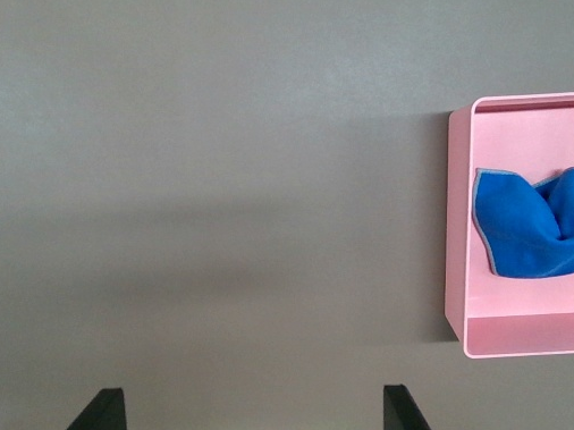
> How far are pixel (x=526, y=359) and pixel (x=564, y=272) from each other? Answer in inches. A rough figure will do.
6
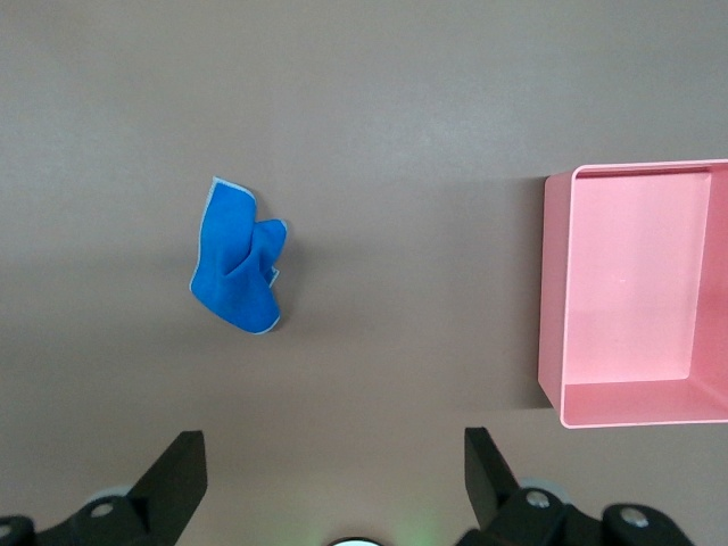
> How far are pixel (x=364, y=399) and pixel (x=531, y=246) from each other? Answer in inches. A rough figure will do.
13
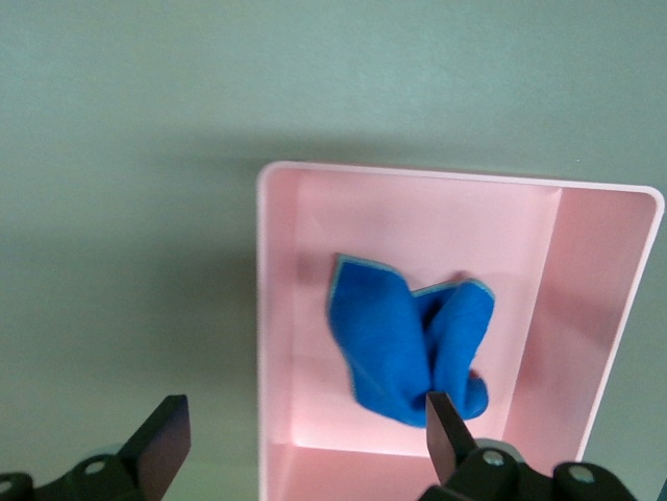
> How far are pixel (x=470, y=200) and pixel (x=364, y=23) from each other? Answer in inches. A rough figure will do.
7
